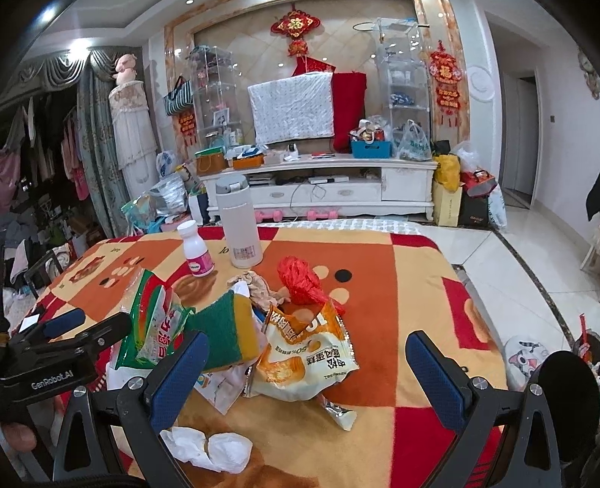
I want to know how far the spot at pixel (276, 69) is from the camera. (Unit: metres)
1.73 m.

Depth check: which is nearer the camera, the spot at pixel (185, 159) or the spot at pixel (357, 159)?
The spot at pixel (357, 159).

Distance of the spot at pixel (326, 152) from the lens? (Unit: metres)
1.89 m.

